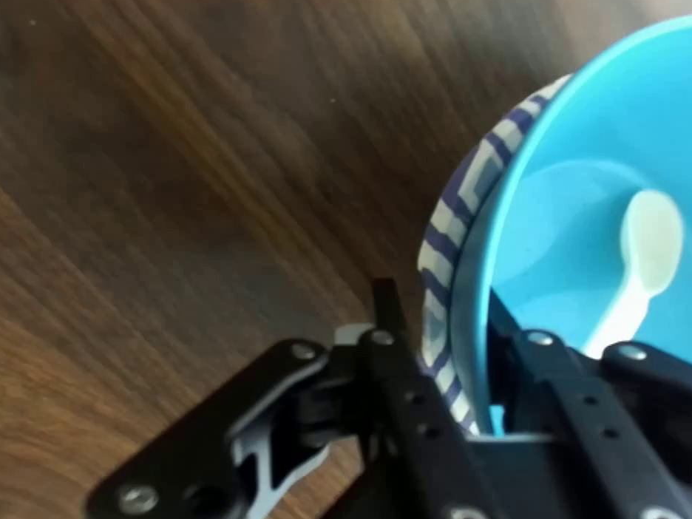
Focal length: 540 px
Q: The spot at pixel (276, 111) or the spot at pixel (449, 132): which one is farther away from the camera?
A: the spot at pixel (449, 132)
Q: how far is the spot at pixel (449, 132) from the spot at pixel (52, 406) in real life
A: 0.170 m
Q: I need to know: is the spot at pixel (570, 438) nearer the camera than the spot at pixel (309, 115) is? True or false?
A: true
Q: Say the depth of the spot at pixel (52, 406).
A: 0.181 m
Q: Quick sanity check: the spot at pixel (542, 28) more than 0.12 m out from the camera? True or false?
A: true
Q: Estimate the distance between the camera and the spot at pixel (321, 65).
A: 0.177 m
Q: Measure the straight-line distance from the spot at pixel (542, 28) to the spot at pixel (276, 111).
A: 0.107 m
